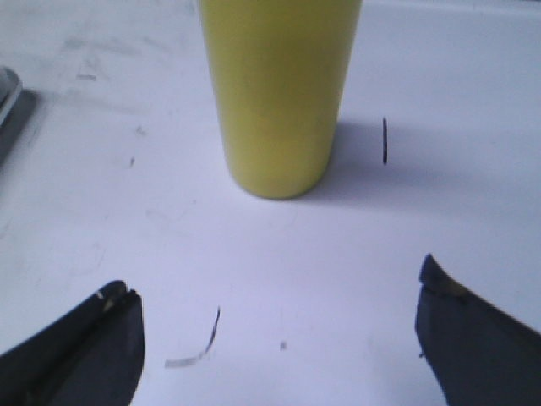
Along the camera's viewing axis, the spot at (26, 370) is 7 centimeters out.
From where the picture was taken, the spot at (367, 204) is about 25 centimeters away.
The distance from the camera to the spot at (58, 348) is 8 centimeters.
